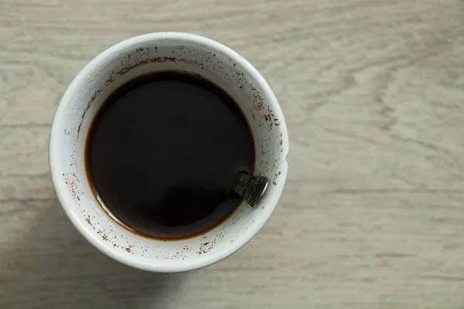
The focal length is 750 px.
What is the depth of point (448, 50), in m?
0.311
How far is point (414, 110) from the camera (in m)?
0.310
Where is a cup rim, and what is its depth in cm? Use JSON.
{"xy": [67, 196], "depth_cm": 24.8}
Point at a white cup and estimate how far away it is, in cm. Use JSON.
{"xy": [133, 67], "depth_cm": 26.9}
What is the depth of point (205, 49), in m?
0.257
